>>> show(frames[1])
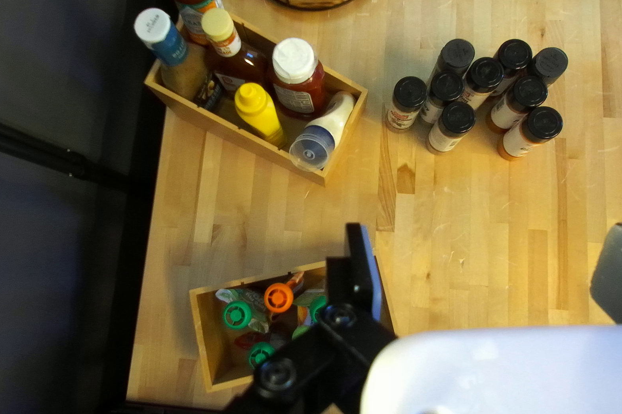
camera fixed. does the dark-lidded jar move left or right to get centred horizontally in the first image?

left

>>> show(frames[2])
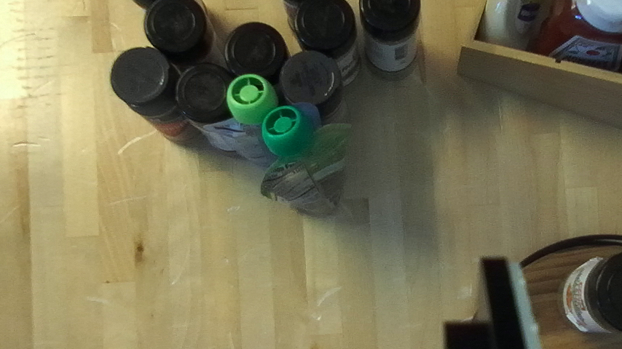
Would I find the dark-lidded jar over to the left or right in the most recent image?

left

